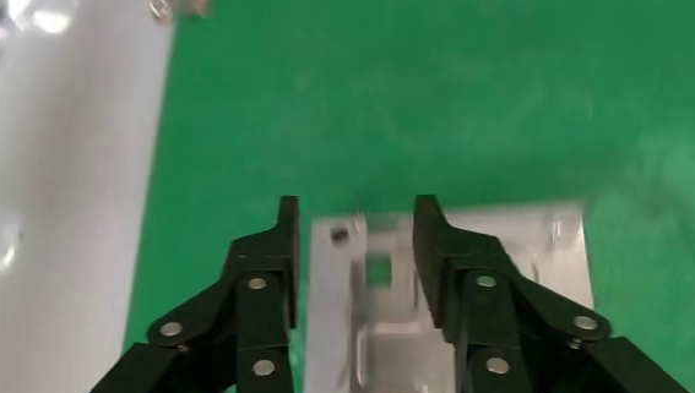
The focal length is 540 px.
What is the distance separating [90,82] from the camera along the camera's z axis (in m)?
0.46

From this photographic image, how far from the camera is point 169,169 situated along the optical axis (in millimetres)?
297

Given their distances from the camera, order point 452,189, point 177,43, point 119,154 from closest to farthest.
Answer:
point 452,189 → point 177,43 → point 119,154

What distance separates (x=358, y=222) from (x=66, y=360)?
251 mm

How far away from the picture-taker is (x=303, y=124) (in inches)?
11.18

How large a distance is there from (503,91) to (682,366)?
0.14 meters

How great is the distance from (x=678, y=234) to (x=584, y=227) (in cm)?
3.5

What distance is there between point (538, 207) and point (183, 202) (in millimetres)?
180

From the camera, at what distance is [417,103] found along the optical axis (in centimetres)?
27.1

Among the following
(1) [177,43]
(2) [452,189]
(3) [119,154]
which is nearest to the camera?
(2) [452,189]

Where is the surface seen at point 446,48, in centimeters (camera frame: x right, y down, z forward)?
(5.1, -7.6, 27.8)

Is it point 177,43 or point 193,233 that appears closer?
point 193,233

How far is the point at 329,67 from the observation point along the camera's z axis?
29.2 cm

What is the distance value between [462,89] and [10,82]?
1.451 feet

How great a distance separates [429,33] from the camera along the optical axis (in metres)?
0.28

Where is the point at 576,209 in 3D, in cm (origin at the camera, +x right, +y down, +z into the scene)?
(9.8, 0.6, 23.3)

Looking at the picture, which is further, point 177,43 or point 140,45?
point 140,45

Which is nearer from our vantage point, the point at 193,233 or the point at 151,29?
the point at 193,233

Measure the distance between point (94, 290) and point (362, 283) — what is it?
0.23 m

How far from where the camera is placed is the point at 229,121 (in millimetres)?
297

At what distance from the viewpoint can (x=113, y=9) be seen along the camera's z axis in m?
0.49

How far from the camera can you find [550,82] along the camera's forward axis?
25.8 centimetres

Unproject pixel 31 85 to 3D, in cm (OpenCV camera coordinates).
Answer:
(-29.5, -10.4, 48.1)
